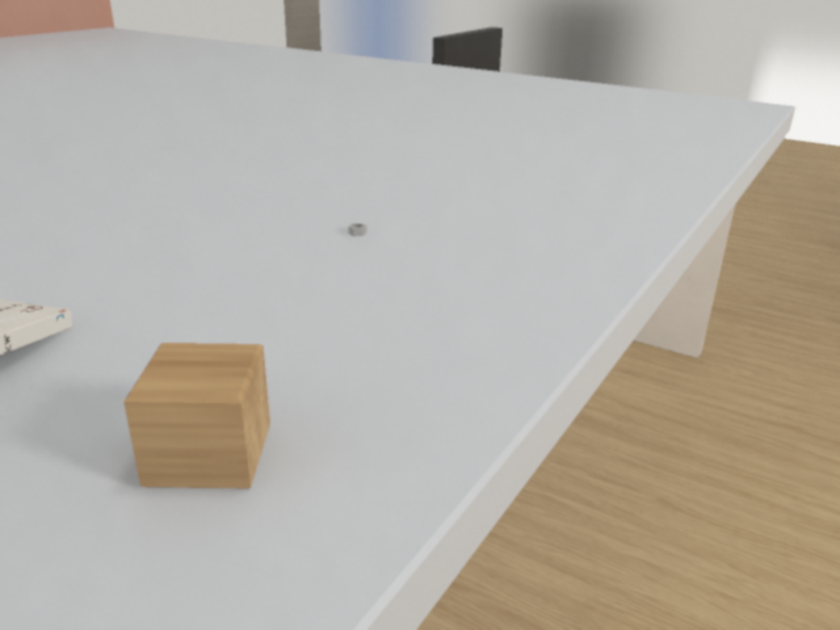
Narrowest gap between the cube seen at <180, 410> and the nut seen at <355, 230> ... 193 mm
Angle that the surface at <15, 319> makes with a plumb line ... 78°
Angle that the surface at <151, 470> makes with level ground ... 90°
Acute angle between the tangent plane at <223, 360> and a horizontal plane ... 0°
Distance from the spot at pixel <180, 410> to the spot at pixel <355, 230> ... 232 mm
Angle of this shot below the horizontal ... 27°
